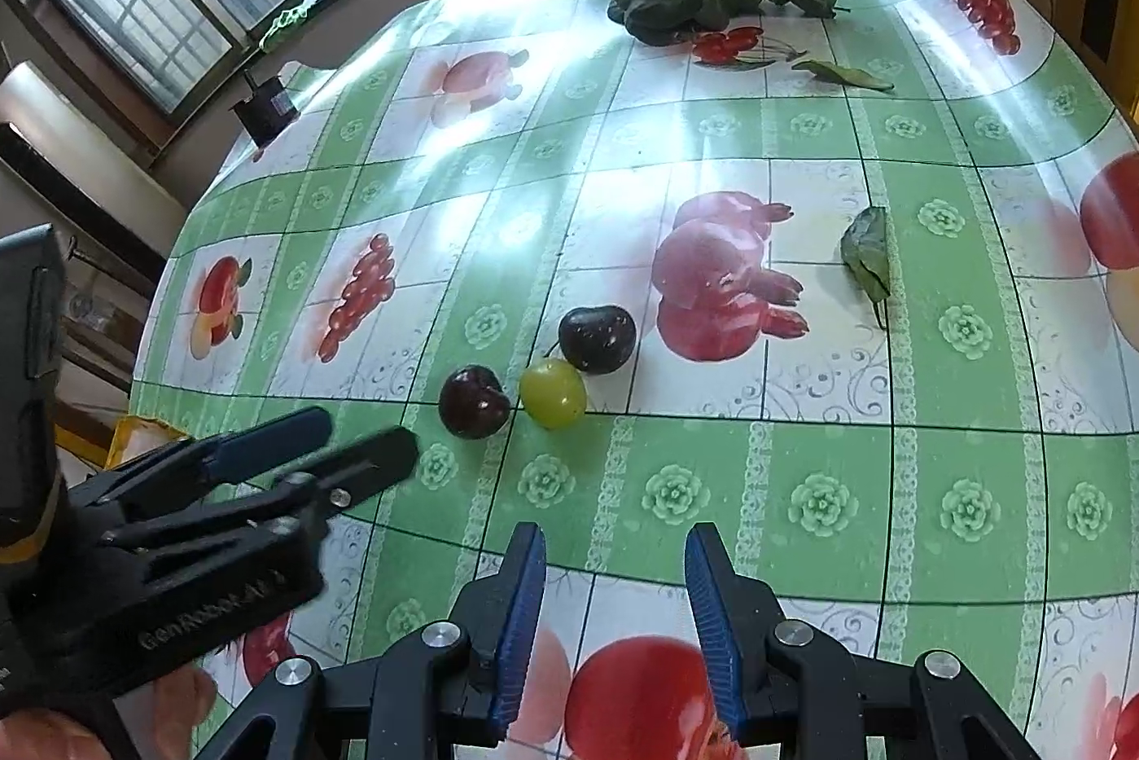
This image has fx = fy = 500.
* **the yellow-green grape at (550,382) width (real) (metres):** 0.02
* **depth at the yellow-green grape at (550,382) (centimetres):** 18
